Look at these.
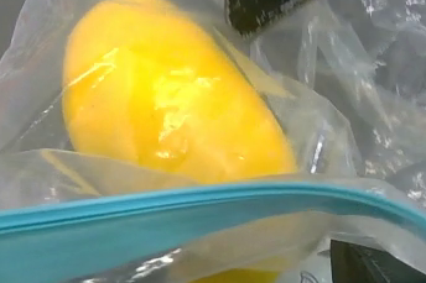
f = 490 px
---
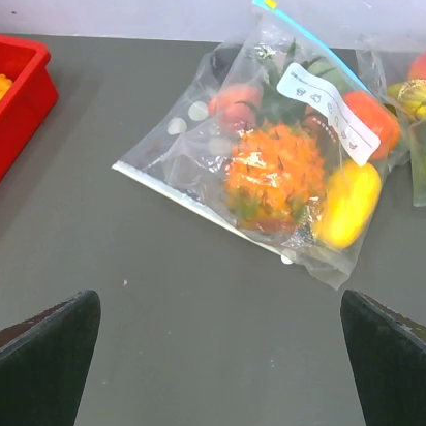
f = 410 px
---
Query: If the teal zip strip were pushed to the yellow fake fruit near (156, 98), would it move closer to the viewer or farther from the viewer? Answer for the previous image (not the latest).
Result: farther
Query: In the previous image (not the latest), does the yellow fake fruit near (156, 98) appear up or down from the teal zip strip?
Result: up
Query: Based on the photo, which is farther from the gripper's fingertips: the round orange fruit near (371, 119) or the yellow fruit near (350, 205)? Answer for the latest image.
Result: round orange fruit
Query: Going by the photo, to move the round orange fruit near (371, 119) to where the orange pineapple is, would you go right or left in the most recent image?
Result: left
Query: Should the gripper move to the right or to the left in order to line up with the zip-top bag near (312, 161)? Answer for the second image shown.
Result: right
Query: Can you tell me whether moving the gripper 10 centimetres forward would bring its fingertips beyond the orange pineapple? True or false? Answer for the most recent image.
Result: False.
